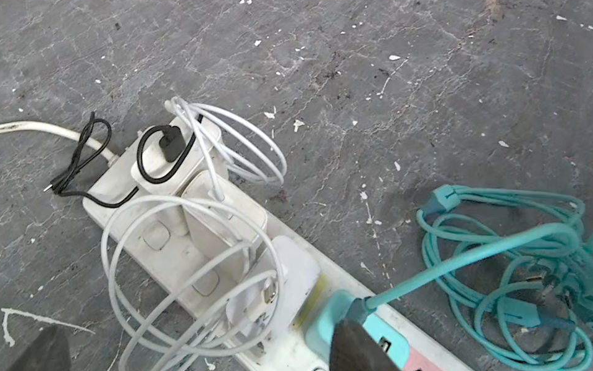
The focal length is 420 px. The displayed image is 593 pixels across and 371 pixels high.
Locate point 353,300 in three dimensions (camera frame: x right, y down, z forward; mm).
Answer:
(24, 51, 227)

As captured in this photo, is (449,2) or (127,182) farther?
(449,2)

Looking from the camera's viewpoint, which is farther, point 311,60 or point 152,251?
point 311,60

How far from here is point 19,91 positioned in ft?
1.082

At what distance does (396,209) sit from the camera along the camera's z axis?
1.097ft

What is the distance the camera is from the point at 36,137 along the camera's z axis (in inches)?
12.42

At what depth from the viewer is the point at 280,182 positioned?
32.1cm

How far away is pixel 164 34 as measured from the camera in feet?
1.222

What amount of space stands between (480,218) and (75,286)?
29.1 centimetres

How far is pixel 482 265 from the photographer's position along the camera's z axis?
0.327m

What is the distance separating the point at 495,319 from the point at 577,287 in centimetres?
4.8

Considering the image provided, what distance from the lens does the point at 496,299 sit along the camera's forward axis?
1.012 feet

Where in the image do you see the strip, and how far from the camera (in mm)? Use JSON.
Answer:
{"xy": [287, 355], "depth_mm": 257}

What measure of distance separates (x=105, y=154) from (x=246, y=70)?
0.143 meters

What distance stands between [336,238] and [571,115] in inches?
8.51

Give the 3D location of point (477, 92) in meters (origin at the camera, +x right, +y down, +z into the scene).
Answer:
(0.146, -0.076, 0.384)

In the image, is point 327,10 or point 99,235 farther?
point 327,10

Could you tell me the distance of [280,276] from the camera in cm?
19.6
